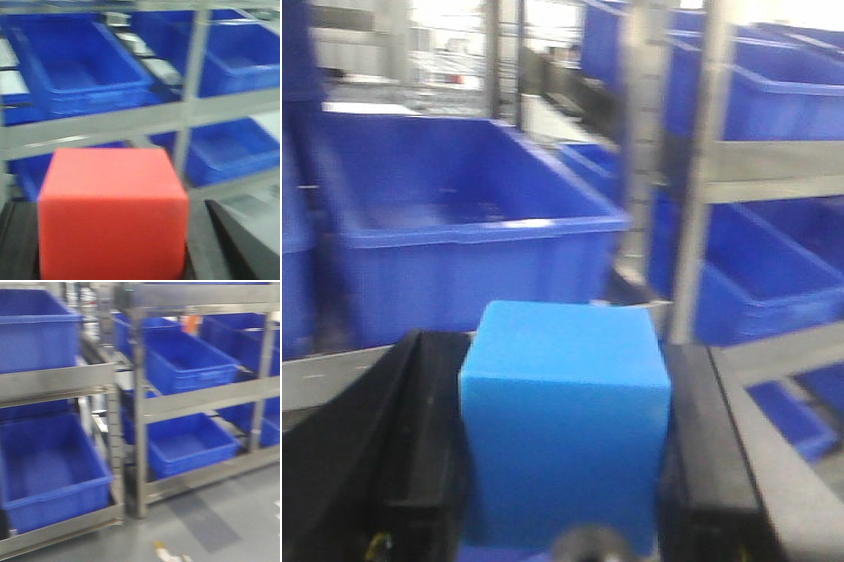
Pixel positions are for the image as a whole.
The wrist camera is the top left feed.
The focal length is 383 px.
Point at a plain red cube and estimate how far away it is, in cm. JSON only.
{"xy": [113, 229], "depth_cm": 8.7}
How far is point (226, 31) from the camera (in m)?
1.624
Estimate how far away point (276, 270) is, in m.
0.077
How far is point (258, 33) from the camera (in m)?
1.638
